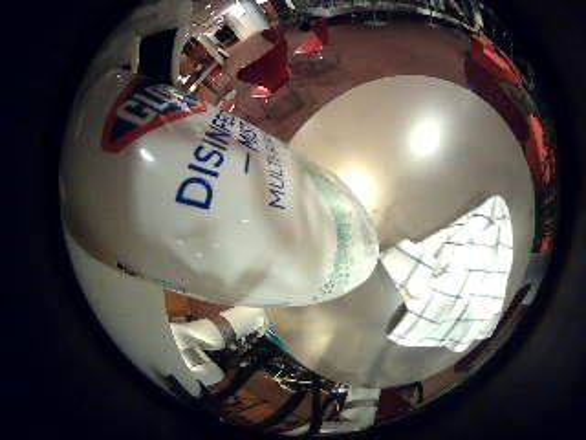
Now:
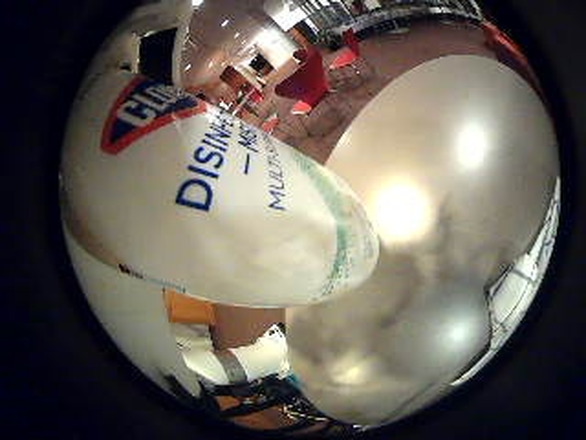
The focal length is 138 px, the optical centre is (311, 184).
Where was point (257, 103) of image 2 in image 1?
[216, 78]
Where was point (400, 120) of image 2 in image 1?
[331, 135]
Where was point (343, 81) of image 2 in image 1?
[306, 66]
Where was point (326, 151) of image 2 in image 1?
[284, 136]
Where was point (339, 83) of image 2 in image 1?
[302, 67]
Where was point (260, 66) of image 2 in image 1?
[225, 37]
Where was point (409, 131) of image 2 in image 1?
[334, 145]
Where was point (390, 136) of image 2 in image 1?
[322, 147]
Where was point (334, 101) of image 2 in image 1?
[294, 86]
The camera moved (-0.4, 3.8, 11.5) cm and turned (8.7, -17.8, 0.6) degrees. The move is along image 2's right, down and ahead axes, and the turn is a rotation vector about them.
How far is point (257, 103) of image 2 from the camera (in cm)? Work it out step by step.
Match in image 1: (216, 78)
Lens distortion: too large to triangulate
Depth by eye ≈ 366.4 cm
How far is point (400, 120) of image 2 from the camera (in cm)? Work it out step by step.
Match in image 1: (331, 135)
Lens distortion: too large to triangulate
Depth by eye ≈ 19.7 cm
